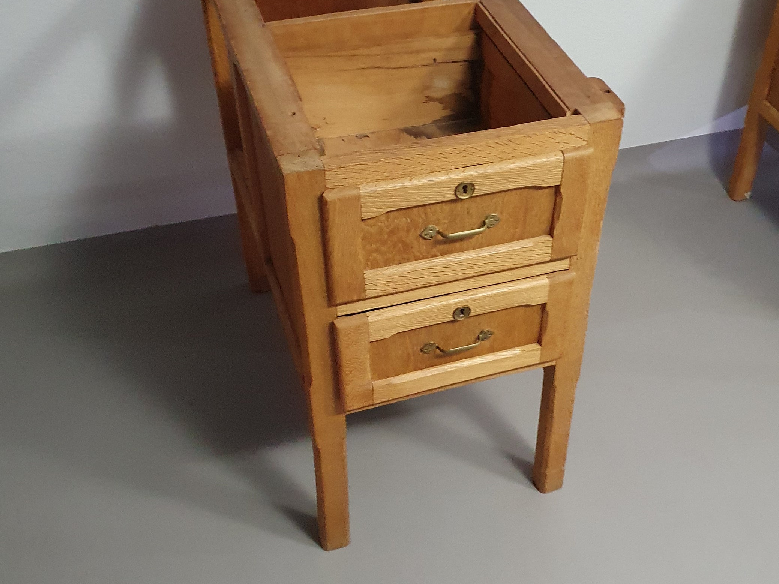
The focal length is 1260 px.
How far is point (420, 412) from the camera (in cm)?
223.1
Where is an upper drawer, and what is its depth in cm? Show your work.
Position in the image: (454, 224)
Edge pixels: (327, 253), (583, 195)
Apparent span = √((583 − 327)² + (253 − 195)²) = 262 px
Physical span ≈ 34.0 cm
Depth = focal length × physical span ÷ apparent span = 1260 × 34.0 ÷ 262 = 163.5 cm
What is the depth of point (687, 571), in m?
1.984
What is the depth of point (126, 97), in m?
2.386
